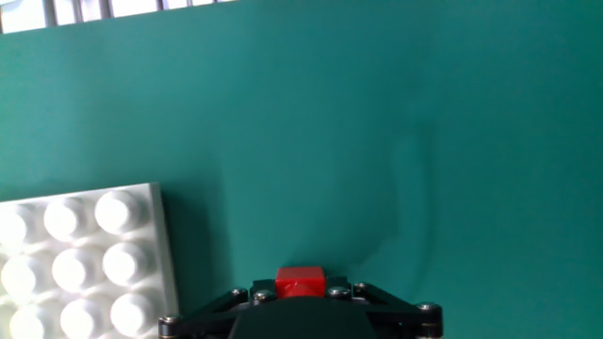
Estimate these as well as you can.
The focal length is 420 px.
Where along the depth axis is the spot at pixel 39,159, counting from the camera, in inches? Roughly is fine. -> 11 inches
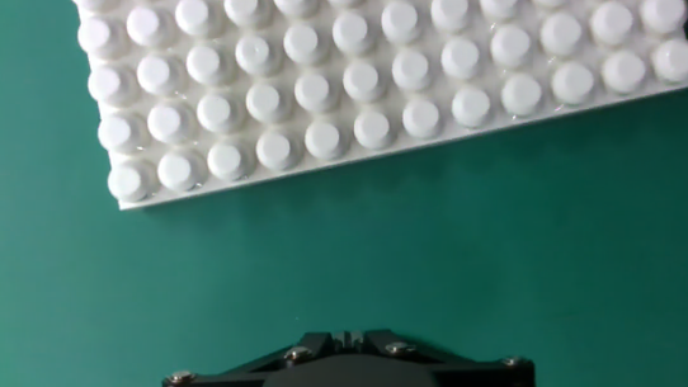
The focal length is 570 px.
Where along the depth axis is the spot at pixel 486,12, counting from the camera, in inches? Roughly is fine. -> 14 inches
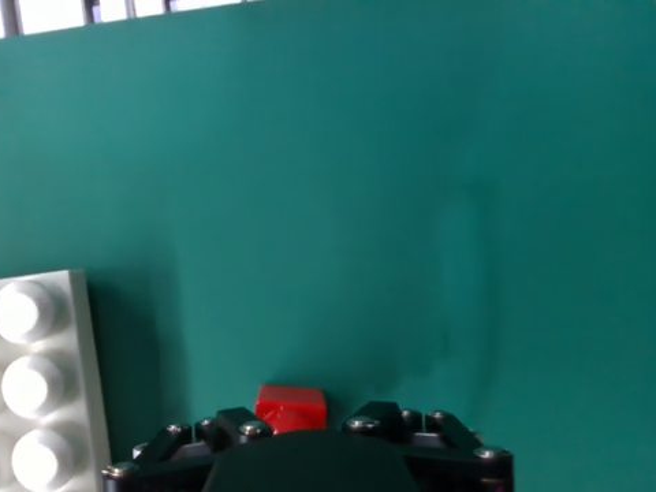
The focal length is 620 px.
Where along the depth axis is the spot at pixel 567,120, counting from the camera, in inches? Roughly is fine. -> 12 inches
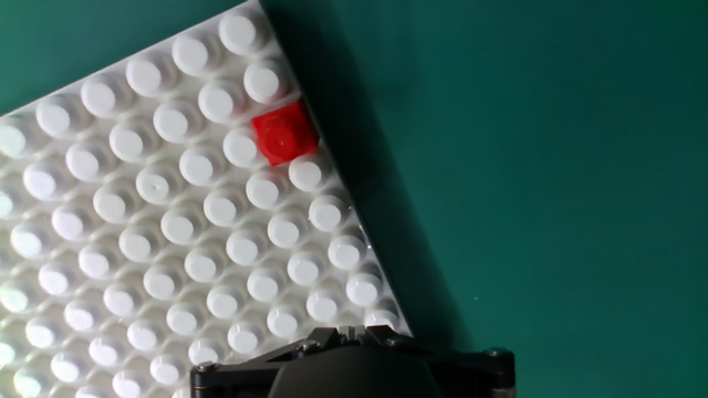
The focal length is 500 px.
Where along the depth axis is the spot at pixel 101,121, counting from the camera, in inches? Roughly is fine. -> 13 inches
